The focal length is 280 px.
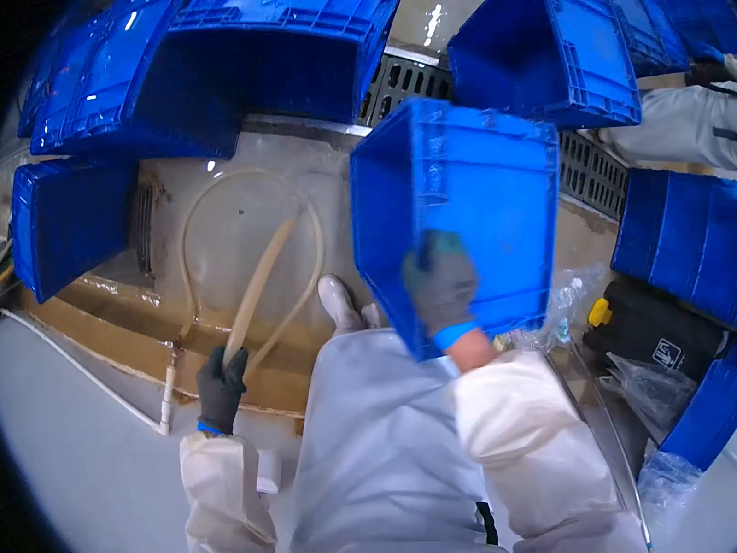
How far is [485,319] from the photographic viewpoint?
42.6 cm

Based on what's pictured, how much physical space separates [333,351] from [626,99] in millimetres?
937

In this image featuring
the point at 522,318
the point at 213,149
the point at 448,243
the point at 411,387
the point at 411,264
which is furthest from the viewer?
the point at 213,149

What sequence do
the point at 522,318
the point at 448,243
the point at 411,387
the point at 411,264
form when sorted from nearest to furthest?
the point at 448,243
the point at 411,264
the point at 522,318
the point at 411,387

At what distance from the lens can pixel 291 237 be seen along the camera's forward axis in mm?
950

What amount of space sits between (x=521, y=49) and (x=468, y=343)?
121.6 centimetres

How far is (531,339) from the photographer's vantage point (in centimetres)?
101.0

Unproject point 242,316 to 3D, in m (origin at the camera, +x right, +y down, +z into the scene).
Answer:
(-0.178, 0.054, 0.365)

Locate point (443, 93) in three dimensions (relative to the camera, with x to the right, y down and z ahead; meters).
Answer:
(0.250, -0.670, 0.847)

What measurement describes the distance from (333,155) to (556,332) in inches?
43.30

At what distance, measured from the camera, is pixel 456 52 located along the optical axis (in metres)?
0.747

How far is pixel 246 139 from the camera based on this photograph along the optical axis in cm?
82.0

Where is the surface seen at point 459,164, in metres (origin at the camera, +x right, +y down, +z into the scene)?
(0.120, -0.152, 0.346)

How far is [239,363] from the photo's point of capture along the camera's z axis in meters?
0.362

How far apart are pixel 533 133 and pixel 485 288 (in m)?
0.269

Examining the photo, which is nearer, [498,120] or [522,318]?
[498,120]

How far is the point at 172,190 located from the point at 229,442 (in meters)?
0.958

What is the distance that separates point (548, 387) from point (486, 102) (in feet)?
3.550

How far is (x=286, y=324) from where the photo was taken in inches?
36.89

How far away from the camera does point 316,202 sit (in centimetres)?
91.3

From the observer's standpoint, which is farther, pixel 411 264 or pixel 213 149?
pixel 213 149

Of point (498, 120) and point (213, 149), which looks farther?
point (213, 149)

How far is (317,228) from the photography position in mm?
936
